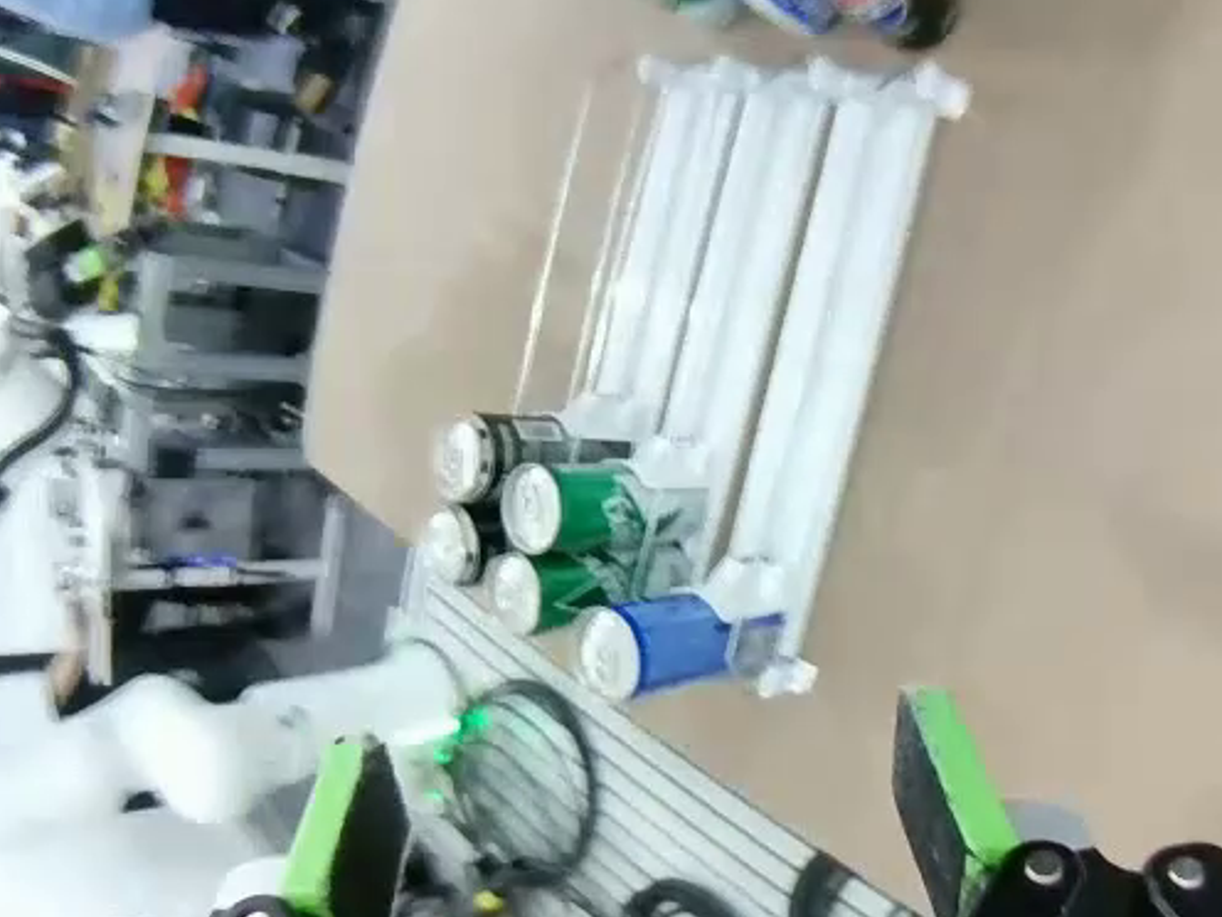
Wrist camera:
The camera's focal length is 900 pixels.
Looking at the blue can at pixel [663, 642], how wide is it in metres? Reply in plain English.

Looks like 0.049 m.

